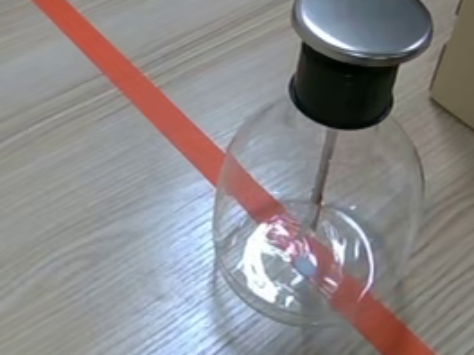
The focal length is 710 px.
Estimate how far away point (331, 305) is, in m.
0.320
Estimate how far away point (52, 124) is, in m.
0.422
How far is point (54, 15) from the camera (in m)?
0.492
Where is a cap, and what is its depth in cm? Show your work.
Position in the image: (363, 25)
Edges: (302, 50), (415, 55)
Apparent size = √((415 - 302)² + (55 - 50)²) = 113 px
True size ≈ 4.0 cm
Distance = focal length · true size / apparent size = 710 · 4.0 / 113 = 25.1 cm
